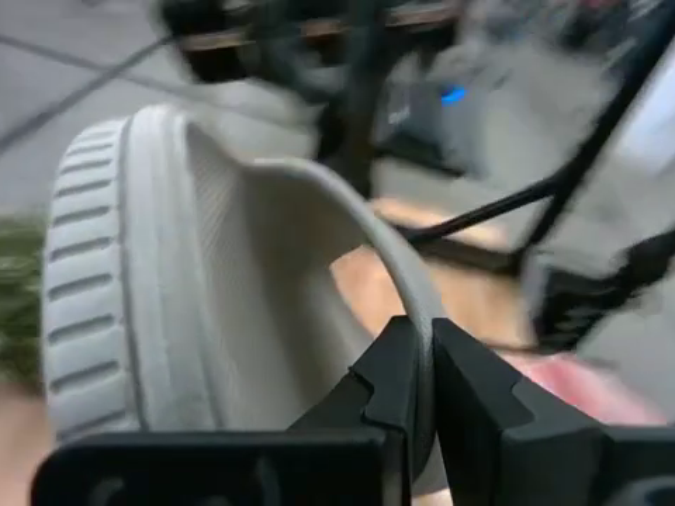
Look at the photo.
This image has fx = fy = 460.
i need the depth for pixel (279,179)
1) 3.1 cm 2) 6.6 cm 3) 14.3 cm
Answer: 3
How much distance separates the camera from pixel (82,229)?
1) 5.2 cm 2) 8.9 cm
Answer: 2
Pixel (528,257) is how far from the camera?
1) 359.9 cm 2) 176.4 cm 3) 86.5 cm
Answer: 3
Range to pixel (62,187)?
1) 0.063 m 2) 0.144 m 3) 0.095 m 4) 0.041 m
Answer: 3
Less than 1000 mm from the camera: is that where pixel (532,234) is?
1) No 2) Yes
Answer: 2
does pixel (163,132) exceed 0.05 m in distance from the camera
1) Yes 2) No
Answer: 1
